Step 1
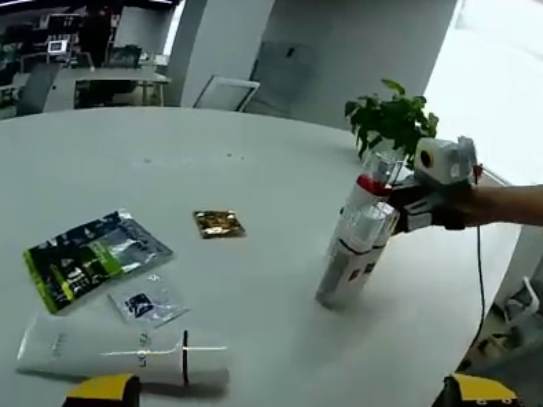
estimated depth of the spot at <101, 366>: 165 millimetres
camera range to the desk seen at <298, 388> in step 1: 210 millimetres
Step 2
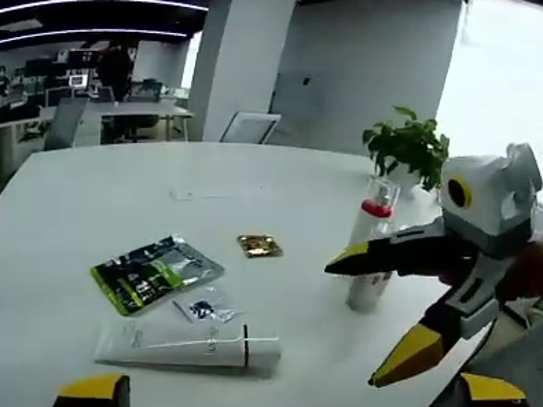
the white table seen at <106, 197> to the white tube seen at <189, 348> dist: 455 millimetres
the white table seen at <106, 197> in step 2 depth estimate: 563 millimetres
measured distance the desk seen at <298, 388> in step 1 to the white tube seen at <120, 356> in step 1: 150 millimetres
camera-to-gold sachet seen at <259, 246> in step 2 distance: 481 millimetres
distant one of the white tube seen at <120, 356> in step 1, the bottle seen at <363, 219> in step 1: the bottle
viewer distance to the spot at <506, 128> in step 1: 1752 millimetres
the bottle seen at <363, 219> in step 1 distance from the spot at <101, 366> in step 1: 263 millimetres
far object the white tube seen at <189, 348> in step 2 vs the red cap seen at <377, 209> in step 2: the red cap
